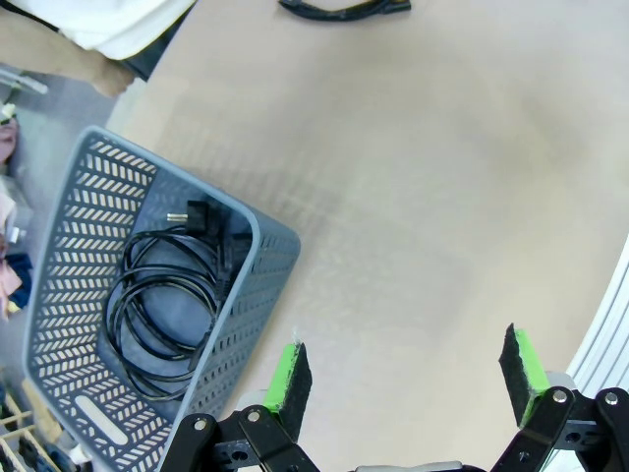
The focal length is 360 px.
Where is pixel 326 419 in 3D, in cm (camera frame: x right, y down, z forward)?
(1.2, 18.5, 34.0)

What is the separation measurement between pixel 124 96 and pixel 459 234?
72.66 inches

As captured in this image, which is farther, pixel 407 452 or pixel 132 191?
pixel 132 191

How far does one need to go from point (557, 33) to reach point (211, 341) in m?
0.461

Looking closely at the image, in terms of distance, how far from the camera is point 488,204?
30.7 cm

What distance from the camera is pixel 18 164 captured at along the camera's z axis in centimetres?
186.8

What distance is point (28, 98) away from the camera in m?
1.884

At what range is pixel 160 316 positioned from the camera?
387 mm

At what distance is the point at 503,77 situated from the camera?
30.2 centimetres

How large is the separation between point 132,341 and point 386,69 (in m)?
0.436

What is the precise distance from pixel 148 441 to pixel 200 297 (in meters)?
0.185

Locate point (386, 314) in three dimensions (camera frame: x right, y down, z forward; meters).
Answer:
(0.068, 0.069, 0.329)

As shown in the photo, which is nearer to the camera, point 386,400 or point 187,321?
point 386,400

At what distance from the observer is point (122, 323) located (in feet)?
1.319

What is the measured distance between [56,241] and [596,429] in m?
0.423

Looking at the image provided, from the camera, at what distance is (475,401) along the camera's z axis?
0.996 ft

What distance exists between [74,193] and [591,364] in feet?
1.809

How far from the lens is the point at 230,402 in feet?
1.189

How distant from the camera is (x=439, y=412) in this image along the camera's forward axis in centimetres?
31.2

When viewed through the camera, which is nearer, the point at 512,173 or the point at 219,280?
the point at 512,173

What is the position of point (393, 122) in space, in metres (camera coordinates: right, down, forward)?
(0.077, -0.117, 0.331)
